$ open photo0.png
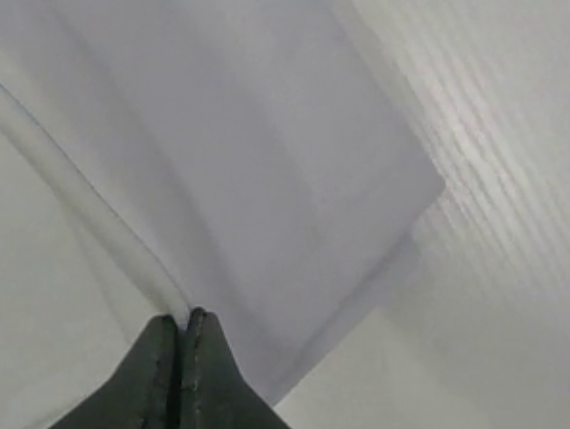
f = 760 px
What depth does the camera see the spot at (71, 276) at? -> 25.7 cm
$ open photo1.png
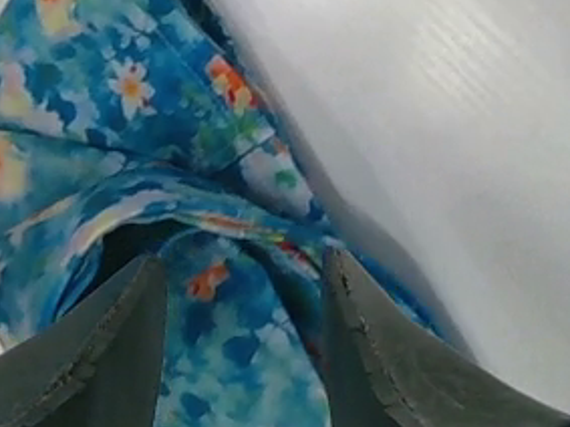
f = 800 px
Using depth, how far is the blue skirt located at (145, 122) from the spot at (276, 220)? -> 6.5 cm
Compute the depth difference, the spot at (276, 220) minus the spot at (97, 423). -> 14.7 cm
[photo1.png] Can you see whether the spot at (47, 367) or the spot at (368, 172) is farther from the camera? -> the spot at (368, 172)
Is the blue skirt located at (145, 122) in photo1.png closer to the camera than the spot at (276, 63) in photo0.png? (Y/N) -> N
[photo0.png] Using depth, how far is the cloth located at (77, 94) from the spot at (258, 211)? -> 7.0 cm
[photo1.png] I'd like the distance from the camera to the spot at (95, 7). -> 26.0 cm
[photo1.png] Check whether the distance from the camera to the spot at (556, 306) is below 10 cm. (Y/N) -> N
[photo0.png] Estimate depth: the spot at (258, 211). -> 24.7 cm
